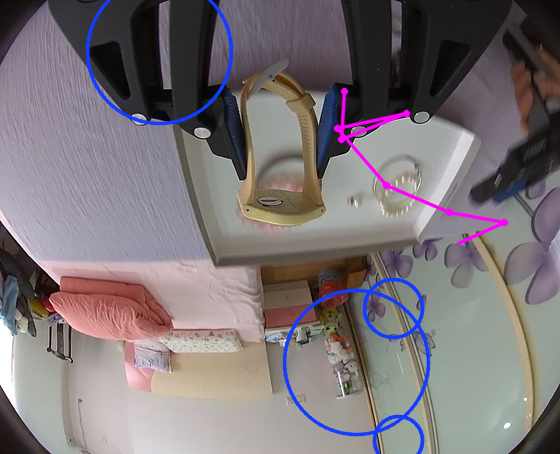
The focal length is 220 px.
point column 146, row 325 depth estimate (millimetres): 897
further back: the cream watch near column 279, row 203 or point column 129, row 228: point column 129, row 228
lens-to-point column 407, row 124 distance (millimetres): 182
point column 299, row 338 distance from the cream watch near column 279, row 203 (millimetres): 1883
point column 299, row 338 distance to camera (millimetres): 1709
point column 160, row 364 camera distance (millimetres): 1452
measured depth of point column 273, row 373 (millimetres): 1682
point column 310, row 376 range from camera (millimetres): 1666
